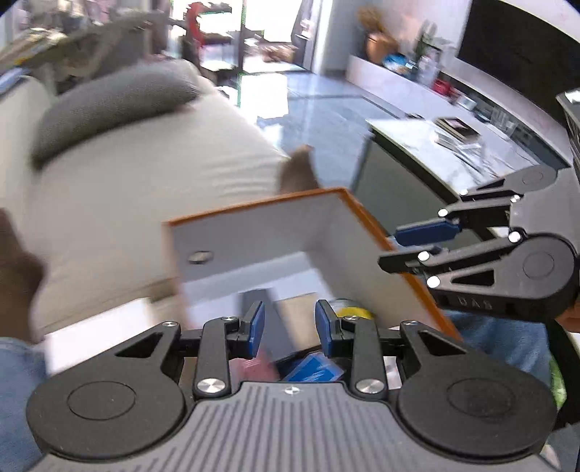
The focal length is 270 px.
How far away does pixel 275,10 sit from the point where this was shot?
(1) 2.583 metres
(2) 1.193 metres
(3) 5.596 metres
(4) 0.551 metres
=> 1
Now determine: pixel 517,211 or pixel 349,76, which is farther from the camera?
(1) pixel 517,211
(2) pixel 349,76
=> 2
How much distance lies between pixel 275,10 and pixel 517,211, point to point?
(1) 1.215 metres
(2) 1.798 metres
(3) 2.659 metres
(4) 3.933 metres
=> 4
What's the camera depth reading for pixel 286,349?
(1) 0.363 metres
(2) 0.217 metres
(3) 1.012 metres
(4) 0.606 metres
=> 2
